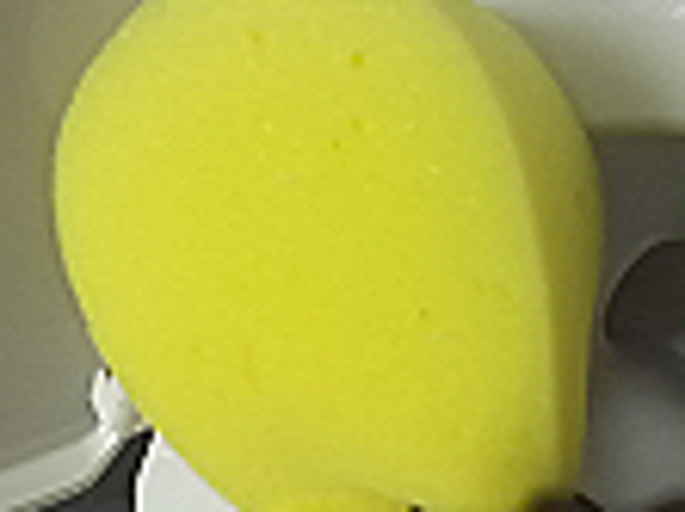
Please compute the straight-line distance between the spot at (40, 416) and the spot at (3, 188). I need it in millimetres. Number only.
113
In this image, is the spot at (21, 305) over 100 mm away from the camera? Write 1 for yes and 0 for no.
1
Along the viewing direction, how far away is the spot at (52, 15) (millimetres)? Number only.
180
